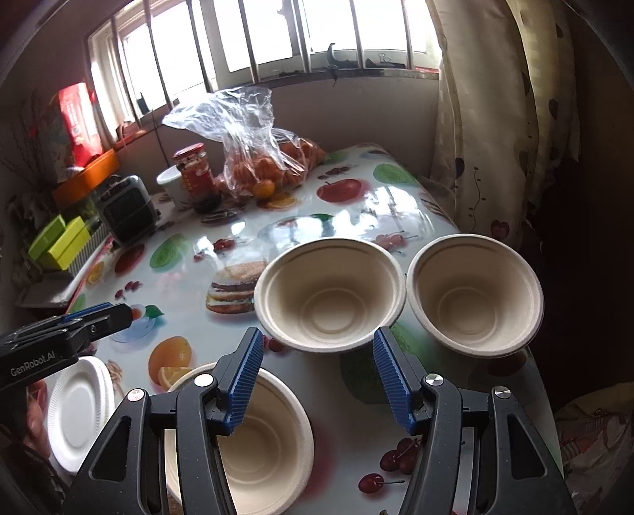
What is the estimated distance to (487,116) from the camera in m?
0.29

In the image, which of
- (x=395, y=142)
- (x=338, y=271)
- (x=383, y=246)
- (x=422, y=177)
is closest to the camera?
(x=338, y=271)

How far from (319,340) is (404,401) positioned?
0.502ft

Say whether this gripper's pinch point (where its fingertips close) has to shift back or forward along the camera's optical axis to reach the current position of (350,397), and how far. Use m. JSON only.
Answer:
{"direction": "forward", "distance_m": 0.054}

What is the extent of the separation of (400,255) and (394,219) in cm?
7.4

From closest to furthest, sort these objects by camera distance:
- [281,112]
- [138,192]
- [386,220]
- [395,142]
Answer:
[386,220], [138,192], [281,112], [395,142]

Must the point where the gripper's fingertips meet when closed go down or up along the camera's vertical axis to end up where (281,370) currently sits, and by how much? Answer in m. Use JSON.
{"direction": "down", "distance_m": 0.057}

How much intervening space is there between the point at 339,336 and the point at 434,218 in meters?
0.22

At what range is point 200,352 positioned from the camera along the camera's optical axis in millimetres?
231

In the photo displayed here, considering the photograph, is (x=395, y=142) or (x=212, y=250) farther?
(x=395, y=142)

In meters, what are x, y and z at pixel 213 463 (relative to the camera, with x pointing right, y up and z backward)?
(-0.026, -0.049, -0.043)

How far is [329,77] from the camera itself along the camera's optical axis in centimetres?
48.6

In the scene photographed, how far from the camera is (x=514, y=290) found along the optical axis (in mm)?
175

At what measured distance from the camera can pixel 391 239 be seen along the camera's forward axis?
1.005 ft

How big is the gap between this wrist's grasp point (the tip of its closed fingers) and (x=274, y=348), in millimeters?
114

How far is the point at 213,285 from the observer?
0.985 ft

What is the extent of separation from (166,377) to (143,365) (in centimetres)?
4.5

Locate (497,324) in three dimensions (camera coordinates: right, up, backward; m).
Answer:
(0.174, -0.053, -0.182)

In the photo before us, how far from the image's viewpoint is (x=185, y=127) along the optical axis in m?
0.41

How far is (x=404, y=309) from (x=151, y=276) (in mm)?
374

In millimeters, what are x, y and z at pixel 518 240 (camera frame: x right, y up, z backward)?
(428, 61, -384)

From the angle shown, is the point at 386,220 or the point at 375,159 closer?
the point at 386,220

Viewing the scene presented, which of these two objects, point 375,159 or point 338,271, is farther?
point 375,159

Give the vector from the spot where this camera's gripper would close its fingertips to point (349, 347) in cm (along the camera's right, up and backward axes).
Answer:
(2.2, -1.8, -3.3)

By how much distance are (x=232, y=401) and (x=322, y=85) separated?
0.67 m

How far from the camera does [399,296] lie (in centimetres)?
18.7

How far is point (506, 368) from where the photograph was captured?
159mm
